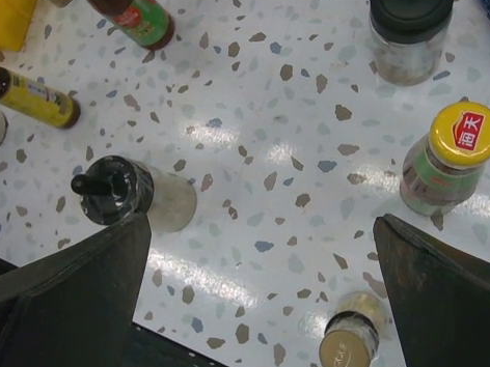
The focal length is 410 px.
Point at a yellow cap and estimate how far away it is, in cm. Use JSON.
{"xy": [466, 131], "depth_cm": 19.9}
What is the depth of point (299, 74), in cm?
43.8
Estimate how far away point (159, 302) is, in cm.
43.7
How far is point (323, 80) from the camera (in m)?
0.429
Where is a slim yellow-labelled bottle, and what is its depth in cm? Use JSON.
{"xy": [49, 105], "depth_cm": 46.9}
